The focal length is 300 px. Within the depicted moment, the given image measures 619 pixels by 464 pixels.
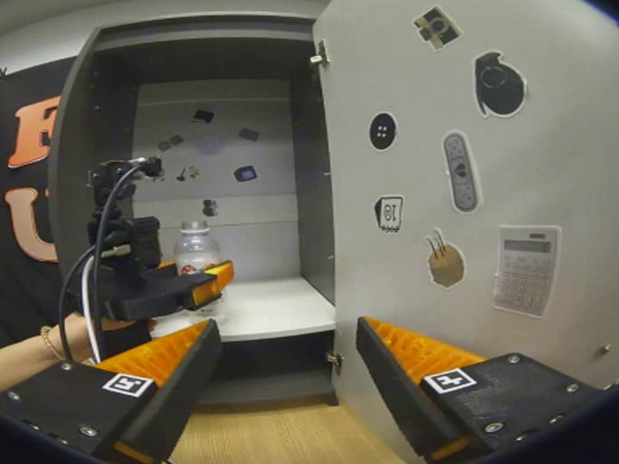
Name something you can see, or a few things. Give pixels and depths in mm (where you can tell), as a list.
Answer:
- wooden tabletop (282, 442)
- bottle (195, 249): 173 mm
- cabinet door (518, 170)

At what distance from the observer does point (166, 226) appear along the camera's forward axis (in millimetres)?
244

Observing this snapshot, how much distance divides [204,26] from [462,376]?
267 mm

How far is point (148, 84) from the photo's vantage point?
216mm

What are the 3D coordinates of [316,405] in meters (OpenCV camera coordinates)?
(0.011, 0.187, 0.227)

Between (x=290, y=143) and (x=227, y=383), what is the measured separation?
0.891ft

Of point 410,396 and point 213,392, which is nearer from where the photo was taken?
point 410,396

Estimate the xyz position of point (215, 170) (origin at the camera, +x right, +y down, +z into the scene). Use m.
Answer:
(-0.087, -0.065, 0.253)

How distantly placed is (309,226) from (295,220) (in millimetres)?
37

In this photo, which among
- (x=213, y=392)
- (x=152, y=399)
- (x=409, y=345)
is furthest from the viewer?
(x=213, y=392)

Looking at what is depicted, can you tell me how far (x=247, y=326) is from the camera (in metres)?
0.181

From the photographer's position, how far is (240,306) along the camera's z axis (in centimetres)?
21.4

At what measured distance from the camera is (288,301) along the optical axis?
223mm

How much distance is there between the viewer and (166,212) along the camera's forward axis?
9.56 inches

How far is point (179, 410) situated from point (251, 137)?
257mm

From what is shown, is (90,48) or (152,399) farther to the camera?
(90,48)

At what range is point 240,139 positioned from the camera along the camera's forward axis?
25.7 centimetres

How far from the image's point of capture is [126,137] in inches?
8.20
